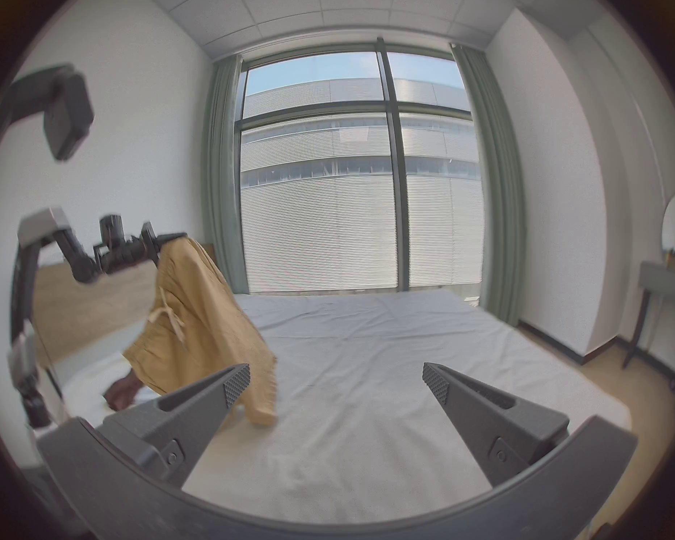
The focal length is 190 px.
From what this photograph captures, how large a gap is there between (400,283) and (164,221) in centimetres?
187.6

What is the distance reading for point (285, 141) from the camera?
147.0cm

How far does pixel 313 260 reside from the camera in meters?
1.591

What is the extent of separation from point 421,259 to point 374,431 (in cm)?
132.2

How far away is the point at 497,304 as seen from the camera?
127.2 centimetres

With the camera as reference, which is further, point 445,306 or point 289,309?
point 289,309

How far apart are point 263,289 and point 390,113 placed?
1909 mm

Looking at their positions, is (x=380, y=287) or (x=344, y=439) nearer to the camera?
(x=344, y=439)

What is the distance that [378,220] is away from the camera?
1.528 m

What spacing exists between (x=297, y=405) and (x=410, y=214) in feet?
4.675

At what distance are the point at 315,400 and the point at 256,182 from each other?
173.2 centimetres

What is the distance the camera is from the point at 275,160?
4.929ft

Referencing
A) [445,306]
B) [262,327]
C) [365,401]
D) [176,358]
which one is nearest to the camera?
[176,358]

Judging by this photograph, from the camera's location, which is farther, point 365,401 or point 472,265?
point 472,265

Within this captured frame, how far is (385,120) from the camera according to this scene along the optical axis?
138.5cm

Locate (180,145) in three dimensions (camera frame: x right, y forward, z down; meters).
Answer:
(-1.293, 1.070, -1.029)

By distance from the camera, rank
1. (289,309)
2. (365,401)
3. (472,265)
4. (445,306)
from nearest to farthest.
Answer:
(365,401) < (445,306) < (289,309) < (472,265)

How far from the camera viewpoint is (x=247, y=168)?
1534 mm

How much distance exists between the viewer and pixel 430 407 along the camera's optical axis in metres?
0.384

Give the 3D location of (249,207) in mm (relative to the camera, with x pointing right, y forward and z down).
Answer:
(-808, 1577, -576)

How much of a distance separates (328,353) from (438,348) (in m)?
0.433

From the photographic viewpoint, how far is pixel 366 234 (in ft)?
5.076

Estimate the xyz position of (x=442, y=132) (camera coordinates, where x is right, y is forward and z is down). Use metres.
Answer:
(0.908, 1.269, -1.184)
